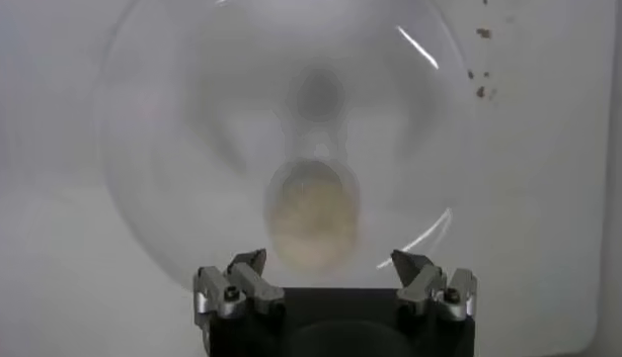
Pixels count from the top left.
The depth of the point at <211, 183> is 29.7 cm.
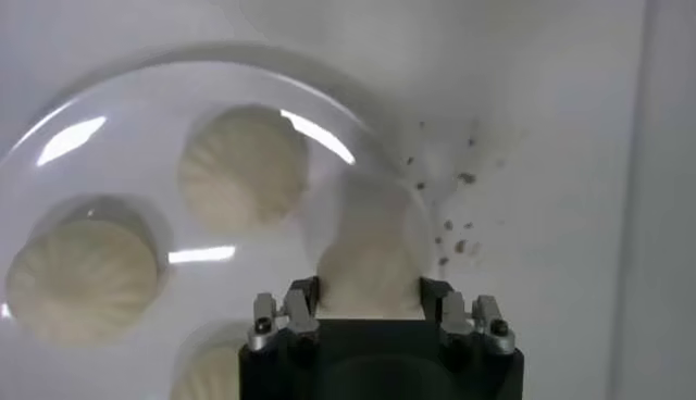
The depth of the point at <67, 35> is 25.2 cm.
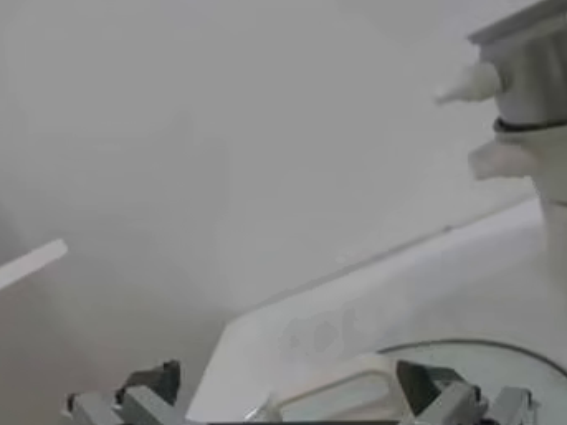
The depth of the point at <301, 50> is 73.2 cm.
